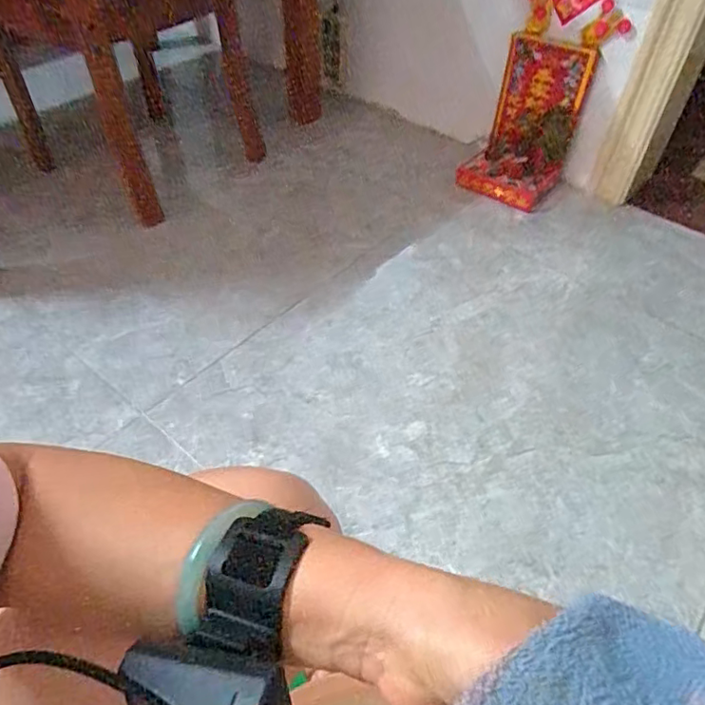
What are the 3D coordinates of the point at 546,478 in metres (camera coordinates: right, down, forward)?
(0.299, 0.194, 0.859)

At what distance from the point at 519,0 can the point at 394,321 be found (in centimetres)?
112.3

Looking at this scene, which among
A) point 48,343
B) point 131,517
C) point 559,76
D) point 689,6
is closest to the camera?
point 131,517

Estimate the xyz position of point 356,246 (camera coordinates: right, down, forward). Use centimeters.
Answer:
(0.9, -23.4, 123.5)

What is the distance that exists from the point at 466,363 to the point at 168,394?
1.732ft

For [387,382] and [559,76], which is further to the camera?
[559,76]

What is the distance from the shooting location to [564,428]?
3.020 ft

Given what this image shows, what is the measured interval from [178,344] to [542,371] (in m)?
0.658

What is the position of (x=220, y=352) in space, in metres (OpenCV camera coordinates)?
(-0.235, 0.001, 0.997)

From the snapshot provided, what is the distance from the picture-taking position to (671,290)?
1.203 m

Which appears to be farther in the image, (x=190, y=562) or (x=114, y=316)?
(x=114, y=316)

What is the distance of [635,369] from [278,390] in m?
0.655

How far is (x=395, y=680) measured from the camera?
0.692ft

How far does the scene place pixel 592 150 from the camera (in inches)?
53.47

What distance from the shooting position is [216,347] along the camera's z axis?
100.5 cm

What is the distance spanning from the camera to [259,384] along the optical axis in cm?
96.8

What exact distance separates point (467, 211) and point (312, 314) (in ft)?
1.786

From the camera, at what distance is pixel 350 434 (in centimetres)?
90.3

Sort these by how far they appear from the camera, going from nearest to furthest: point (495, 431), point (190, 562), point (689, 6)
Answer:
point (190, 562) < point (495, 431) < point (689, 6)

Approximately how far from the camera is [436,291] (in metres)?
1.141

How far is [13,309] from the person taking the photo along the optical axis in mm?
1054

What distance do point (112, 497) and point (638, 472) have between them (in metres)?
0.827
